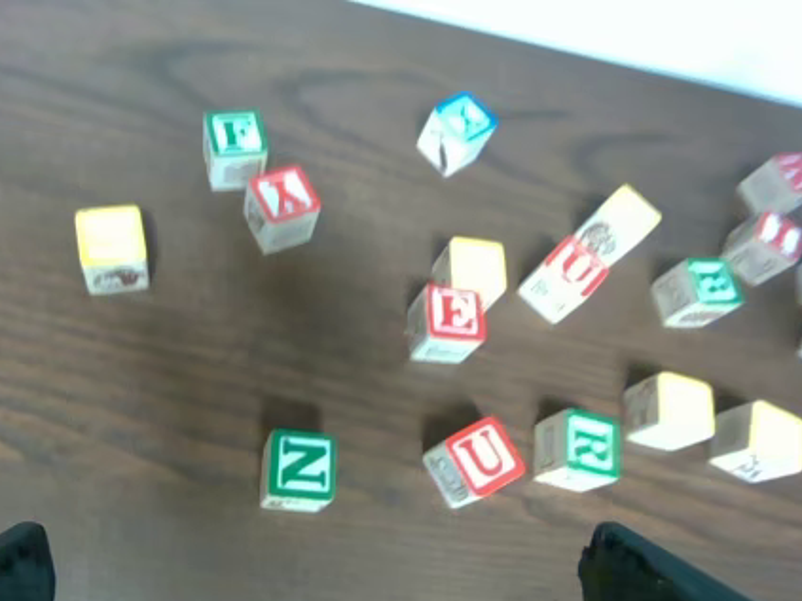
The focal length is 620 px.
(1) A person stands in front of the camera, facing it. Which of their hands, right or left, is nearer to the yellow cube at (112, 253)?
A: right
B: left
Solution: A
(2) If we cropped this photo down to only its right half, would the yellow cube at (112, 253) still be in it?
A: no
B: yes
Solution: A
